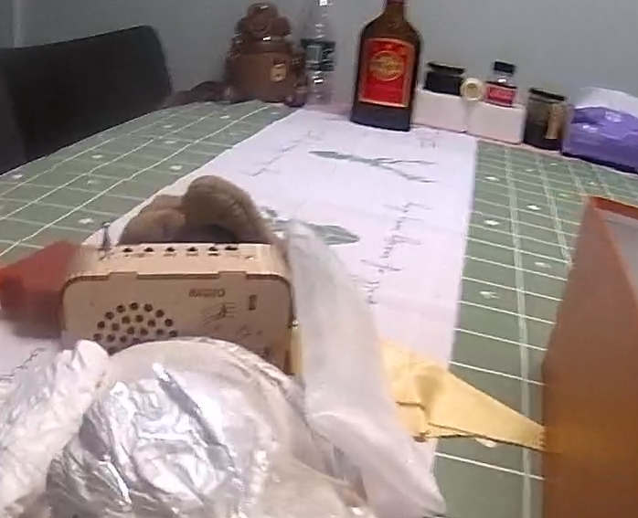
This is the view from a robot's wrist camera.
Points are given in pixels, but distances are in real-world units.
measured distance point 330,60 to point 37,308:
0.904 meters.
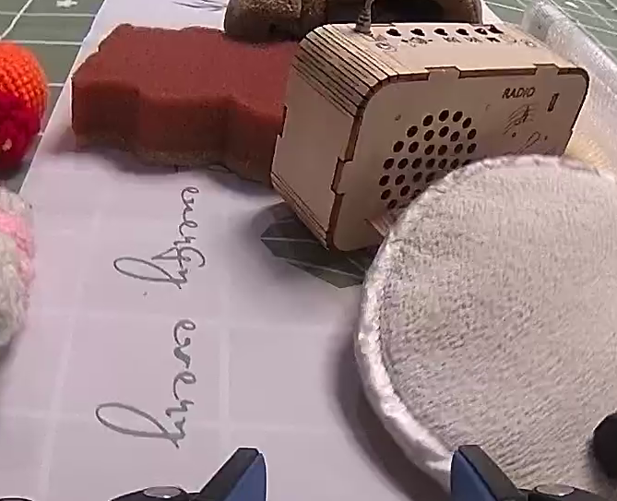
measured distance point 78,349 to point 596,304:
0.152 meters.
